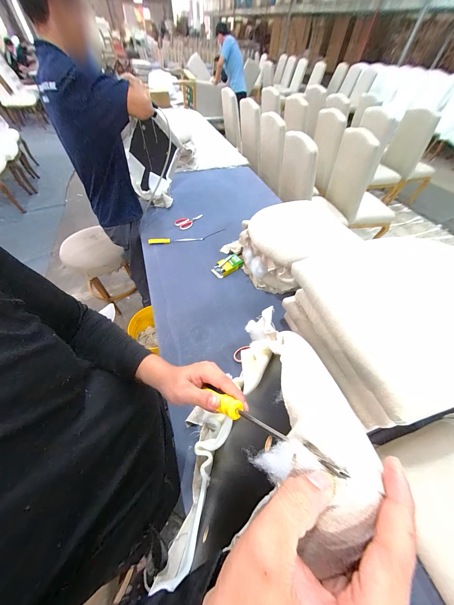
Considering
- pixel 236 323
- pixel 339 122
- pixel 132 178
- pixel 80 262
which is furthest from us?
pixel 339 122

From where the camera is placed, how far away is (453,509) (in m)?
0.46

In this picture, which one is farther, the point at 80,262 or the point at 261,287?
the point at 80,262

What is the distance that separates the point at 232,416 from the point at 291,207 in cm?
105.4

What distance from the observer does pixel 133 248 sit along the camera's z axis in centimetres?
123.5

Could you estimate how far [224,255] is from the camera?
1.07 meters

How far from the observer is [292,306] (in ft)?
2.42

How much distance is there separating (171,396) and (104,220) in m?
1.18

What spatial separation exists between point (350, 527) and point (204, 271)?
96.4cm

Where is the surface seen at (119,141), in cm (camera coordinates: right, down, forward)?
(-47.2, -70.5, 87.6)

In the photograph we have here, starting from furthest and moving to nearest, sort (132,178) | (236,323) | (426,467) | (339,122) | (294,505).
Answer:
(339,122) > (132,178) > (236,323) > (426,467) > (294,505)

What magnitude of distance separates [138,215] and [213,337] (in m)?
0.80

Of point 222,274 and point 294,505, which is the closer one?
point 294,505

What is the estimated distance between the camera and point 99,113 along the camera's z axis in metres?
0.81

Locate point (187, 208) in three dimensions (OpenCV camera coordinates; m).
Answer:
(-0.283, -0.676, 1.445)

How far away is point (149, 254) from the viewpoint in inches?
42.59

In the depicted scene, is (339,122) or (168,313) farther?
(339,122)

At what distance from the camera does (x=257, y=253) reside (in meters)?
0.90

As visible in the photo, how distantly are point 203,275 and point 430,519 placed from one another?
1.03m

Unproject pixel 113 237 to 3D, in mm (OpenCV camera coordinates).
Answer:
(-678, -389, 1196)

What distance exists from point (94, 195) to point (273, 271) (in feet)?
3.32

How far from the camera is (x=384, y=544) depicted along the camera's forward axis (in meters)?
0.12

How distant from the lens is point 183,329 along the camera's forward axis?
2.666ft
